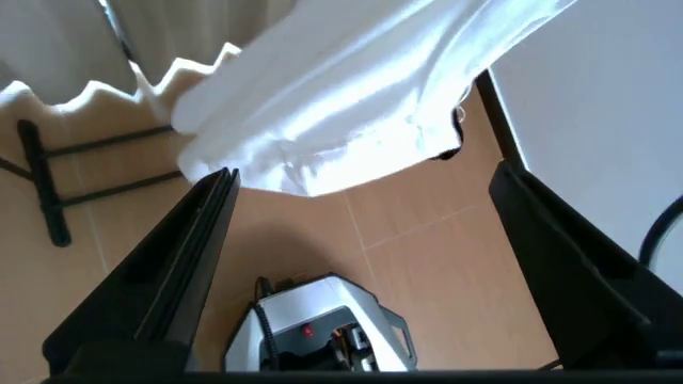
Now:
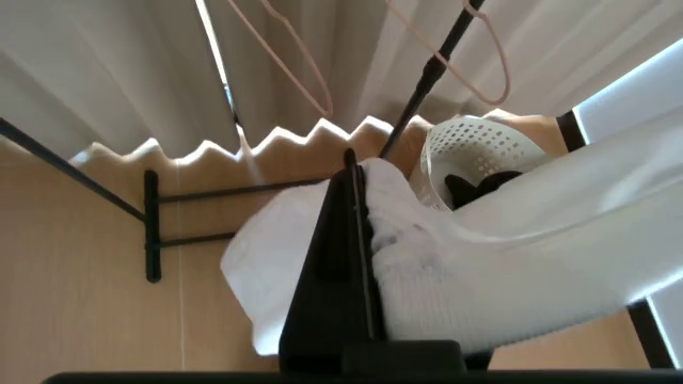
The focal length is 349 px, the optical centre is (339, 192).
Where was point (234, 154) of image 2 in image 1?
[131, 94]
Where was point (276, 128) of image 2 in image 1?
[177, 59]
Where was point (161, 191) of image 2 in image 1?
[46, 144]
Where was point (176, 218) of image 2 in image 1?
[74, 171]
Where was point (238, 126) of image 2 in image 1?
[131, 61]
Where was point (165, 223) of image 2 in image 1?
[61, 179]
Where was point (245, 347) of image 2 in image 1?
hidden
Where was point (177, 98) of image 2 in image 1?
[41, 22]
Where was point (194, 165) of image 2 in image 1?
[83, 111]
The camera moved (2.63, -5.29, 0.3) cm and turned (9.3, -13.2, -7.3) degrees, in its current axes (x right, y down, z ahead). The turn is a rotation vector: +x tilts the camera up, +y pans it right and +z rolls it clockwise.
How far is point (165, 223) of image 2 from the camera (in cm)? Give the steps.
In image 1: (61, 179)
Lens distortion: small
Corrected for the turn = (61, 179) rotated by (-9.3, 13.2, 7.3) degrees = (174, 208)
Shift in y = 208 - 223 = -15 px
Pixels from centre = 208 - 192 = 16 px
Depth = (focal length · move down - pixels from centre · move ahead) / shift = (349 · (-5.29) - 16 · 0.3) / (-15) = (-1846.21 - 4.8) / (-15) = -1851.01 / (-15) = 123.4 cm
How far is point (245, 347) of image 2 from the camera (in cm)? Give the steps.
In image 1: hidden, so can't triangulate
Depth by eye ≈ 115.0 cm
